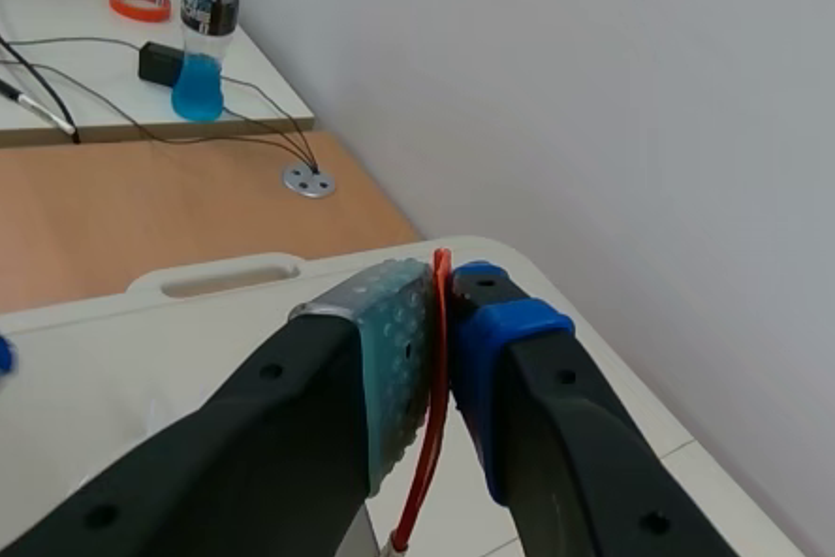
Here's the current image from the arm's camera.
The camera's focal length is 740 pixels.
Q1. Longest side of the blue solution at (196, 98) — how long? Answer in cm.
A1. Roughly 9cm

Q2. how far away is the blue solution at (196, 98) from the camera in this shot
Answer in cm.
A2. Roughly 102cm

Q3. For the blue solution at (196, 98), is its width over 3cm? Return a boolean.
A3. True

